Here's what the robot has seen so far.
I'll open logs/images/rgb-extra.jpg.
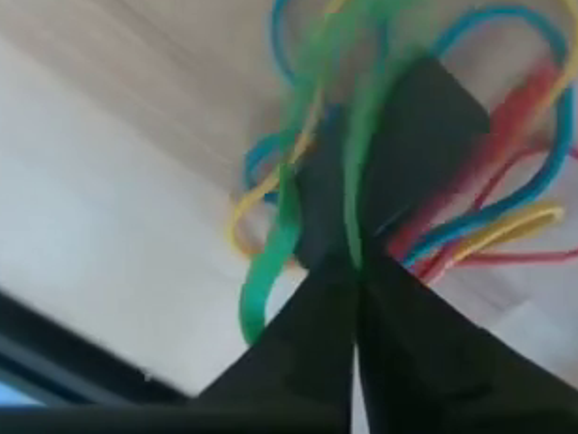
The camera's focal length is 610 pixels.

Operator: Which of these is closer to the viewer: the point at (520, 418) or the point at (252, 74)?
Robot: The point at (520, 418).
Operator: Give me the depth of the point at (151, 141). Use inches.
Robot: 5.3 inches.
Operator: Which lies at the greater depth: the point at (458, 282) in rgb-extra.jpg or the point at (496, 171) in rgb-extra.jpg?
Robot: The point at (458, 282) in rgb-extra.jpg.
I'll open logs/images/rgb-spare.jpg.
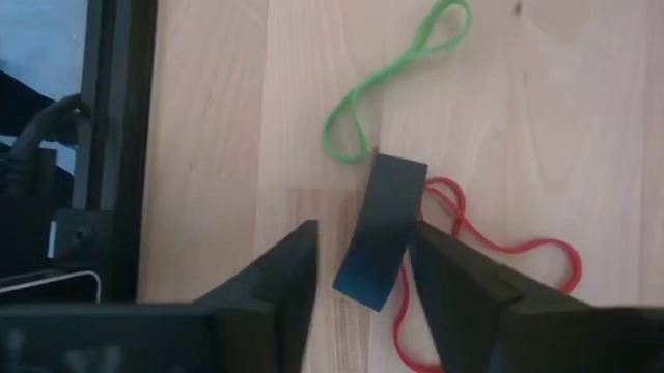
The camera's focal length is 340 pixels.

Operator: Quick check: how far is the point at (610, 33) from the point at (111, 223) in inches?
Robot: 7.8 inches.
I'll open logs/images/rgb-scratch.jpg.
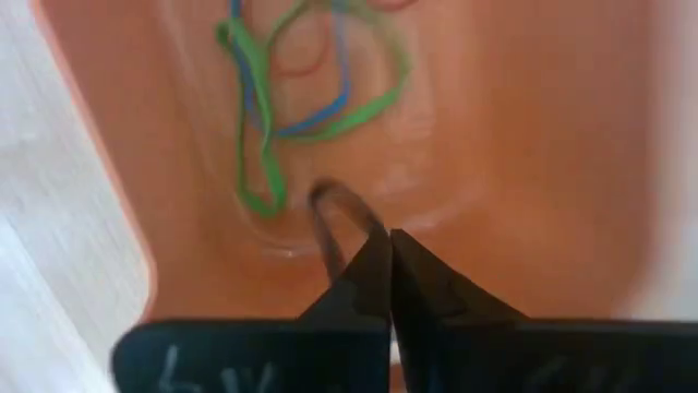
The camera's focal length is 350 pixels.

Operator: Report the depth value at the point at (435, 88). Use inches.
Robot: 5.6 inches.
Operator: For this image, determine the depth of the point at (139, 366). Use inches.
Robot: 1.4 inches.
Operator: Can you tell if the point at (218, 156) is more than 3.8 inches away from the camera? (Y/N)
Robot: Y.
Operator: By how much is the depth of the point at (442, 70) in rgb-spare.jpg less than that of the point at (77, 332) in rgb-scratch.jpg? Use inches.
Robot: 2.0 inches.
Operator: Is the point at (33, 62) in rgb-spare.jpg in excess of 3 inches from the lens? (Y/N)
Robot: Y.
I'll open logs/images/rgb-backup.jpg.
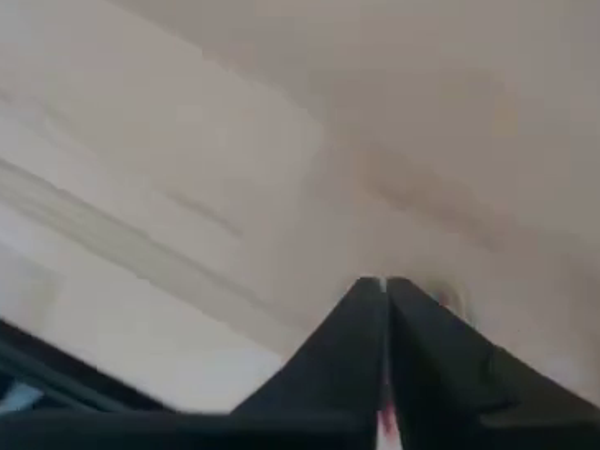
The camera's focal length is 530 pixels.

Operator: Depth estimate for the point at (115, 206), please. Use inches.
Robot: 10.4 inches.
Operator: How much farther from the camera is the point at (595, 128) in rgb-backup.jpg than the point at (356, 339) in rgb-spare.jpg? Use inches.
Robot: 3.4 inches.
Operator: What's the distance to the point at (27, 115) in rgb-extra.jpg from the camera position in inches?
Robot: 5.2 inches.
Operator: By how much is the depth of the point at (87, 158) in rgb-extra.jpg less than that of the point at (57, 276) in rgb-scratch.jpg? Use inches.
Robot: 1.1 inches.
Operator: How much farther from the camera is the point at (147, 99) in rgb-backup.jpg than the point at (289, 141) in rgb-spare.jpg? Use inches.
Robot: 4.3 inches.
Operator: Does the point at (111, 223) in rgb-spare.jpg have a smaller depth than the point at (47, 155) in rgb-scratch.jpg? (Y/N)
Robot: Y.
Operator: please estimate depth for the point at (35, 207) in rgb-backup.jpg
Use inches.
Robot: 10.7 inches.
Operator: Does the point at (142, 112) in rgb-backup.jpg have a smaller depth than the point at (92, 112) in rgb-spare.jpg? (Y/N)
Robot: N.
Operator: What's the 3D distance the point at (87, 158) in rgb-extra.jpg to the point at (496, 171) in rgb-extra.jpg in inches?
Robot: 3.6 inches.
